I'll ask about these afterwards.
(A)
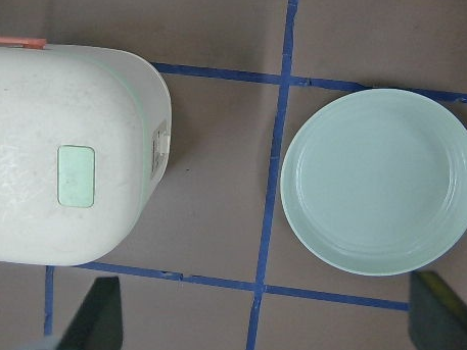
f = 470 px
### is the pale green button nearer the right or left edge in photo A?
left

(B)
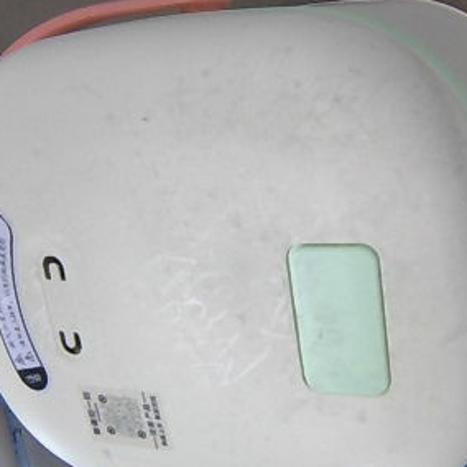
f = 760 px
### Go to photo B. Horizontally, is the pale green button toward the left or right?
right

